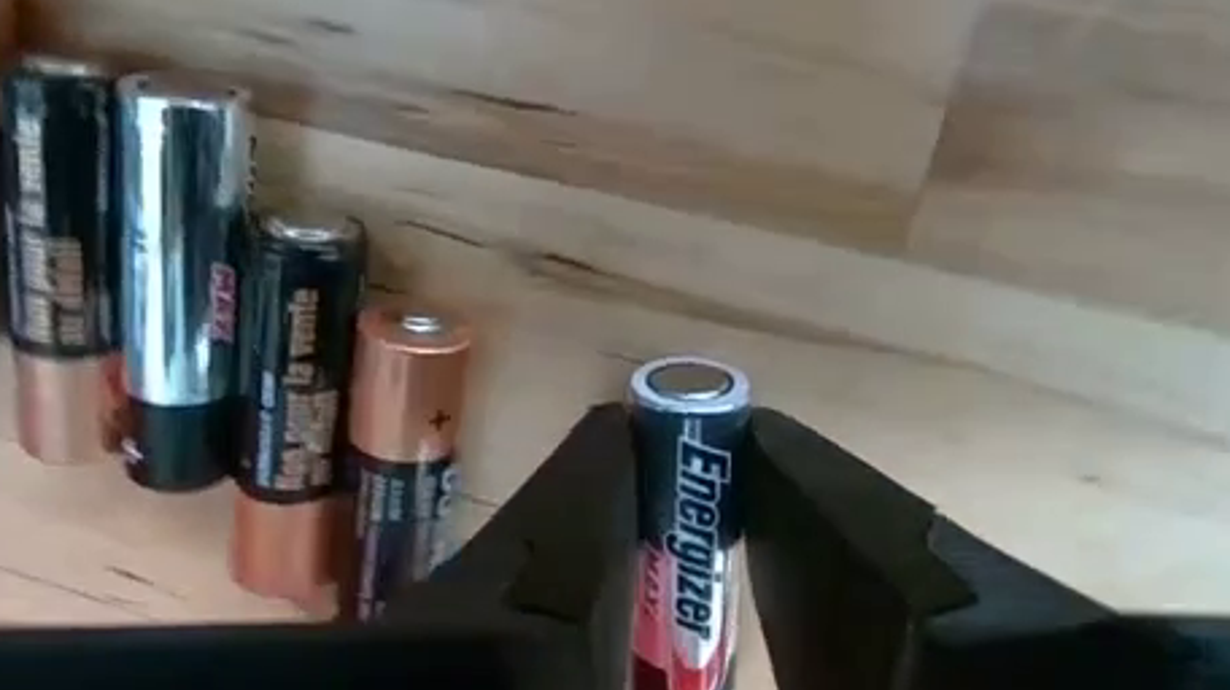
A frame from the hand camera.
1. How far does the copper-ended battery at pixel (57, 90) extend at its longest? No need to be exact.
Around 5 cm, longest side.
2. Tell me if the copper-ended battery at pixel (57, 90) is wider than 3 cm.
no
3. What's the depth of the silver-and-black battery at pixel (184, 144) in this frame? No need to be exact.
Its depth is about 9 cm.
